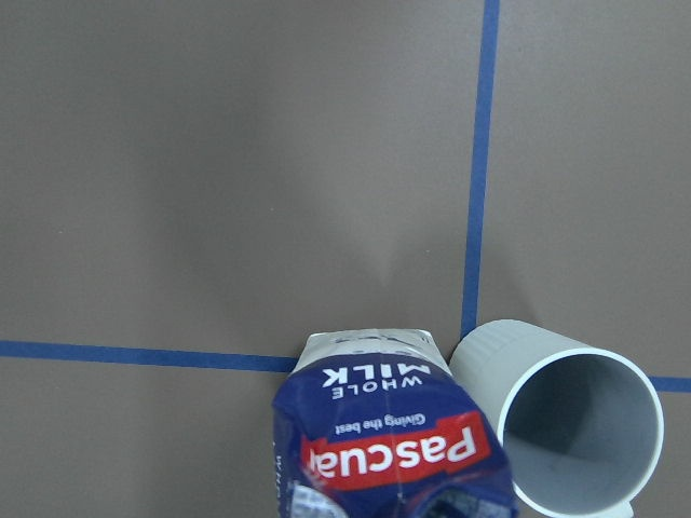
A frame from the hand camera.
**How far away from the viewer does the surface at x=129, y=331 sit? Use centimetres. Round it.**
32

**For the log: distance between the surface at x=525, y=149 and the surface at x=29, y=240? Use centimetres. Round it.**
32

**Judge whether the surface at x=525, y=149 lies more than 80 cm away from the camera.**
Nope.

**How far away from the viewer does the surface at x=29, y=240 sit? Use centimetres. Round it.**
31

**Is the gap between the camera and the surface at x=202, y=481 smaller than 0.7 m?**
Yep.

